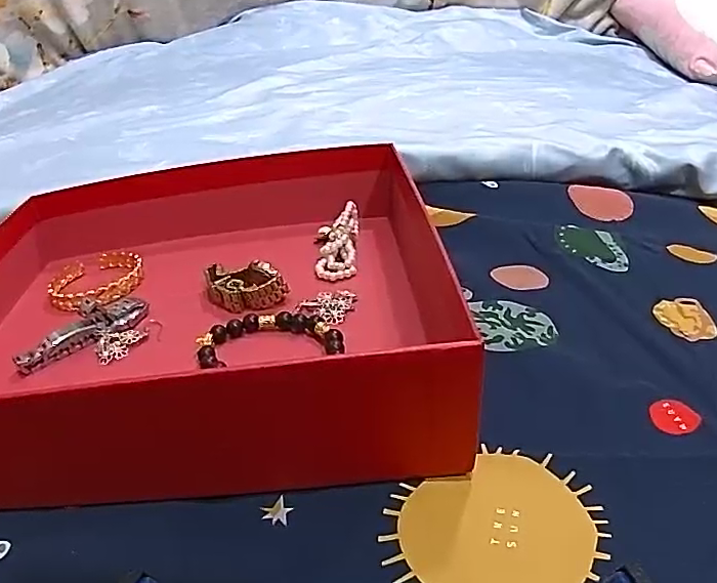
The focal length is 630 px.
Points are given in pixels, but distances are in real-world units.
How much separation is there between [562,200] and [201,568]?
336mm

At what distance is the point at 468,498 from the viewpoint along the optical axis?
0.191 m

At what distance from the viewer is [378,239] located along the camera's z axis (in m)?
0.376

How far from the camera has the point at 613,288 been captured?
313mm

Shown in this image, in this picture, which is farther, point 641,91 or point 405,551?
point 641,91

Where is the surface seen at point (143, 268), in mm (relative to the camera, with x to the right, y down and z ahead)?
(-128, -17, 367)

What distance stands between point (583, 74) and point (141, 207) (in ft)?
2.096

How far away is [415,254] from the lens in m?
0.301

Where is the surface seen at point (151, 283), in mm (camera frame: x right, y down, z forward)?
(-118, -8, 350)

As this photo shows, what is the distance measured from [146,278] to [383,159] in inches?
6.28

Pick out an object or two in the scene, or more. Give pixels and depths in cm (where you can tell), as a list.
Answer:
- brown-gold watch (244, 284): 31.5 cm
- silver watch (83, 335): 29.2 cm
- pearl strand (339, 243)
- shallow red box (175, 438): 18.4 cm
- dark bead bracelet (267, 332)
- gold cuff bracelet (95, 279)

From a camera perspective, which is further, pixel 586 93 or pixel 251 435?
pixel 586 93

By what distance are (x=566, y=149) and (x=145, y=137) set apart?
1.138ft

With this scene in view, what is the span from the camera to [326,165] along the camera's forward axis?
39.1cm

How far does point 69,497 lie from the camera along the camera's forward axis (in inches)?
7.60

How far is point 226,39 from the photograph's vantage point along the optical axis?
3.468 ft

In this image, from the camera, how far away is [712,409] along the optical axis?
0.224 meters

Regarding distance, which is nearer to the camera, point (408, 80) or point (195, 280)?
point (195, 280)
